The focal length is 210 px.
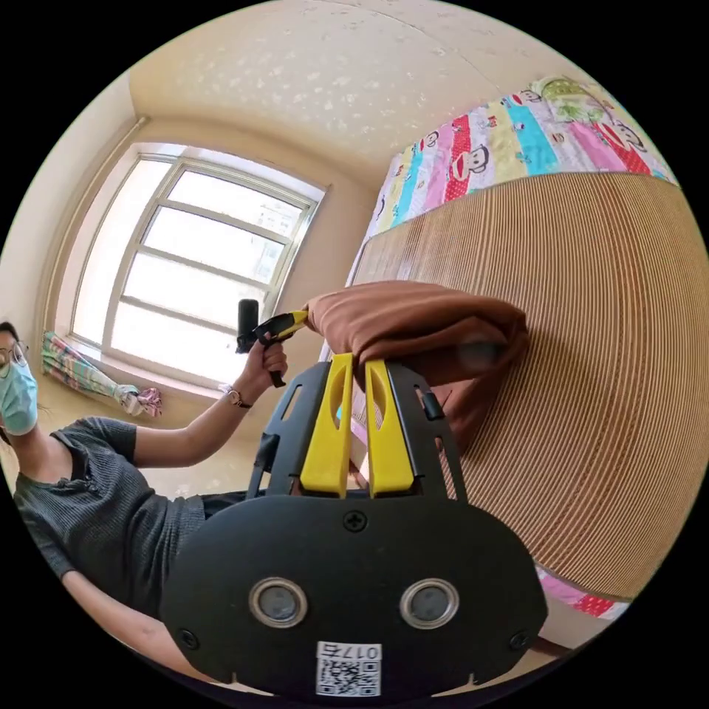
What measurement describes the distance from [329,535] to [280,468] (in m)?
0.029

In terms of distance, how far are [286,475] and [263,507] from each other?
1.5 cm

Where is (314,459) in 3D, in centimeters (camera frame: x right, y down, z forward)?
(-1.3, 3.3, 6.6)

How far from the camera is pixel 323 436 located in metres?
0.073

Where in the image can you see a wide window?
(192,266)

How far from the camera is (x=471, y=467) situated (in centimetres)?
32.0

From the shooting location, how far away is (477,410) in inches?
12.99

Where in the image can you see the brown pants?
(413, 325)

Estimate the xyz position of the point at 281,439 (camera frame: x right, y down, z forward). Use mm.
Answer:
(-27, 29, 71)

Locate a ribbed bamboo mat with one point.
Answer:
(591,354)

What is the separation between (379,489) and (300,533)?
2.8 cm

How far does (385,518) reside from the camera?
0.145 feet

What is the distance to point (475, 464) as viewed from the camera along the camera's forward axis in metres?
0.316

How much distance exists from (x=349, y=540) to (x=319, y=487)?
0.022 m

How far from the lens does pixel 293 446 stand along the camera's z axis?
6.9cm

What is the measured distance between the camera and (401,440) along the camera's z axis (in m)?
0.072

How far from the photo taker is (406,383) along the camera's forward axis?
0.312 feet
